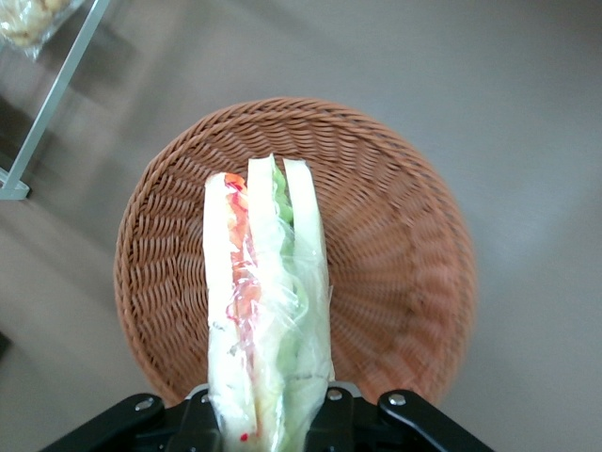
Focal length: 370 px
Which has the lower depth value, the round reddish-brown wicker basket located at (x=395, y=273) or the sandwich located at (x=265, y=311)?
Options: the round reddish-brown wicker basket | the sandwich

the sandwich

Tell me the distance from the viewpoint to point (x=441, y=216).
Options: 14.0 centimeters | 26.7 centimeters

26.7 centimeters

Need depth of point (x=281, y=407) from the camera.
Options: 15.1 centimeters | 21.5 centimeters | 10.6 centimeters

10.6 centimeters

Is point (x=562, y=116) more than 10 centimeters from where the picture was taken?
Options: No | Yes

Yes

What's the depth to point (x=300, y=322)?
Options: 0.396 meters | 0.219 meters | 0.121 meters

0.121 meters

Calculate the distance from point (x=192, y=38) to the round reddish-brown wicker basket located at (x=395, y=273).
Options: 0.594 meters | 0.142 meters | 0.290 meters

0.290 meters

